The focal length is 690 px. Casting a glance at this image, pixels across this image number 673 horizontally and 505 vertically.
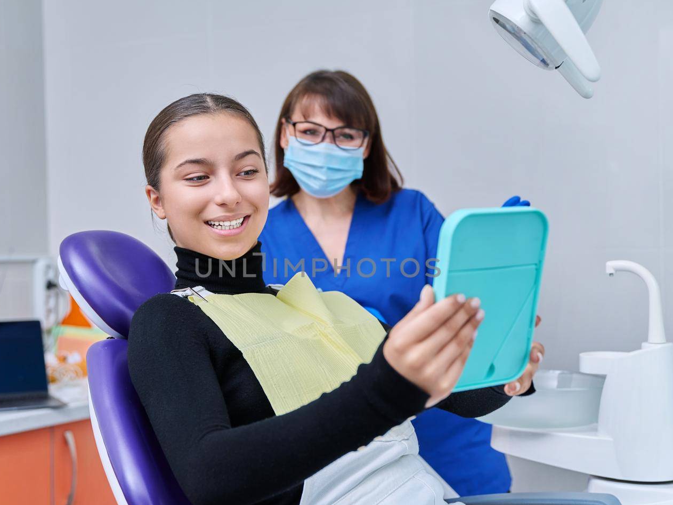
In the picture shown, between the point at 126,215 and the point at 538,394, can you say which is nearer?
the point at 538,394

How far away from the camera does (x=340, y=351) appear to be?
0.99m

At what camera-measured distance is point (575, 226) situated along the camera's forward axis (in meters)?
2.08

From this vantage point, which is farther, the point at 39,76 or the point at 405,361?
the point at 39,76

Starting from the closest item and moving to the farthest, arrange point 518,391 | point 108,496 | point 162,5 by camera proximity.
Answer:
point 518,391, point 108,496, point 162,5

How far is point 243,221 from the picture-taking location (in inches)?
39.5

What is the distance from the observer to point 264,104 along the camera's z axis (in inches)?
94.5

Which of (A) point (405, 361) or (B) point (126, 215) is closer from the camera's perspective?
(A) point (405, 361)

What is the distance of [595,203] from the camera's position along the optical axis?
206 centimetres

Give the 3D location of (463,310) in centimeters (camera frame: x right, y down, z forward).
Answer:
(11, 5, 62)

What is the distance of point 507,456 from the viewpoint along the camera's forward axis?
2162mm

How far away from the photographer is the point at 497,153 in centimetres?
214

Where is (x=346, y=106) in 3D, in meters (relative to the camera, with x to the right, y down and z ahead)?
(0.02, -0.35, 1.64)

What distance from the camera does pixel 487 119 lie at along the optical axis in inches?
84.6

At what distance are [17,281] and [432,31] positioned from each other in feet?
5.56

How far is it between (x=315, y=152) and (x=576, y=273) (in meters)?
0.94

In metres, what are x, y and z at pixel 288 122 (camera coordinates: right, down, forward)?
(-0.12, -0.32, 1.68)

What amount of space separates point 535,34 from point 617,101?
114cm

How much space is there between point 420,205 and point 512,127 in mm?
573

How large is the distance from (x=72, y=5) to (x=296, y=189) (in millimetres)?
1452

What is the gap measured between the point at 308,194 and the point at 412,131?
1.99ft

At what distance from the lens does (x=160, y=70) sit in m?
2.52

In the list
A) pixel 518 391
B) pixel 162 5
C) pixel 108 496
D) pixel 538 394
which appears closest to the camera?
pixel 518 391
